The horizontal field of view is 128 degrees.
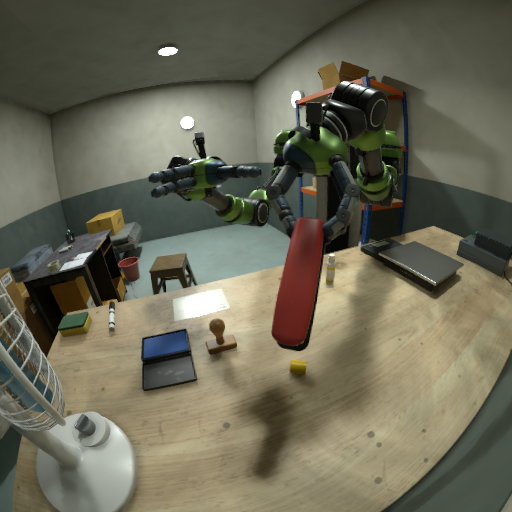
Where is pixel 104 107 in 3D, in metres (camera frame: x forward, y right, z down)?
(2.727, -2.569, -2.518)

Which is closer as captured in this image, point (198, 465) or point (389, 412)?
point (198, 465)

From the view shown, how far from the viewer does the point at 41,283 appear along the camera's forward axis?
115.6cm

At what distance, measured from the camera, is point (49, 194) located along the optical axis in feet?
8.530

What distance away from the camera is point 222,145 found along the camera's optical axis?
3.759 metres

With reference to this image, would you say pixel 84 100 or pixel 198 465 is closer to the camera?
pixel 198 465

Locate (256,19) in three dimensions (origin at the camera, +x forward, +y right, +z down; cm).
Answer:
(141.8, 0.5, -235.1)

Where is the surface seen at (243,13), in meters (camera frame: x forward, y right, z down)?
(1.296, -0.118, -2.286)

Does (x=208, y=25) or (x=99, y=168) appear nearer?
(x=208, y=25)

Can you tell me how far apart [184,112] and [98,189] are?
2001 millimetres

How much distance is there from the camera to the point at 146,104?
2997mm

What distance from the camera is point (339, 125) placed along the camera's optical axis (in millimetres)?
265

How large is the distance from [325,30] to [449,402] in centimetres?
292.9

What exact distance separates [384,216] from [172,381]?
1934 millimetres

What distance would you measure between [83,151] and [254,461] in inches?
176.48

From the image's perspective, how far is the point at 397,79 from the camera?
3.720 feet

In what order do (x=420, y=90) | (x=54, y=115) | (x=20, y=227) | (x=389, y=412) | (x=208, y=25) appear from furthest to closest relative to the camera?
(x=54, y=115) > (x=20, y=227) > (x=208, y=25) > (x=420, y=90) > (x=389, y=412)

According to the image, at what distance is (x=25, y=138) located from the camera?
1753mm

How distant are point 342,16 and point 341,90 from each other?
2.353 m

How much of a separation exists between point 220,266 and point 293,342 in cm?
266.0

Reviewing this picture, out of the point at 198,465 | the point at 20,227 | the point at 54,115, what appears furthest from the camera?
the point at 54,115

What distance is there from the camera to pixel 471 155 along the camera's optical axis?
0.859 meters

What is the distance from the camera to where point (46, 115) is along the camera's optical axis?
2203 millimetres
